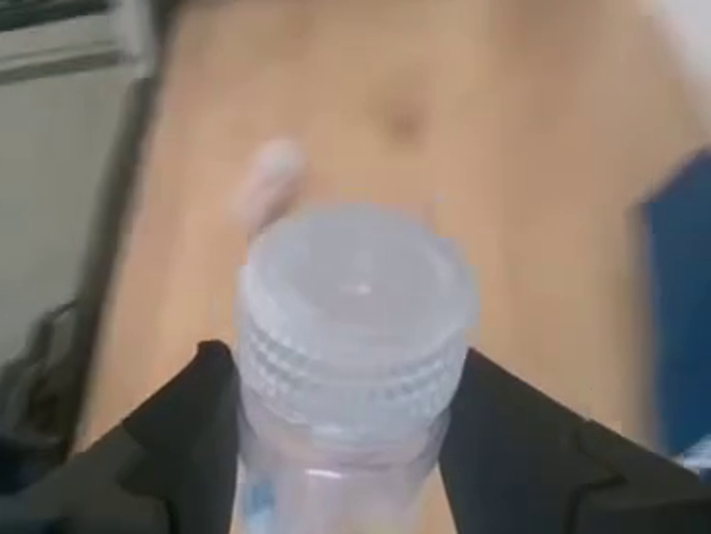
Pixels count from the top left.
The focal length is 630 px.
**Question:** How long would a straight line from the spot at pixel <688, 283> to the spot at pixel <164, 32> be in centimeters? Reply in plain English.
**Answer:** About 49.5 centimeters apart.

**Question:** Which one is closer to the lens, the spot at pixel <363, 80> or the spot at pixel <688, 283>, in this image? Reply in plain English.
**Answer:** The spot at pixel <688, 283>, I think.

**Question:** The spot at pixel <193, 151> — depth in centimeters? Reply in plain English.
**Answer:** It's roughly 51.2 centimeters from the lens.

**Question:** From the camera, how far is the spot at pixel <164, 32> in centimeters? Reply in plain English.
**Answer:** Depth: 59.2 centimeters.

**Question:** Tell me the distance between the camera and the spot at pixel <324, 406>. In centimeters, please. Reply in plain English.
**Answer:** Somewhere near 8.2 centimeters.

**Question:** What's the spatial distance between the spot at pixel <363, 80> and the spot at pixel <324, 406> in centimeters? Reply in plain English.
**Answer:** Looks like 46.2 centimeters.

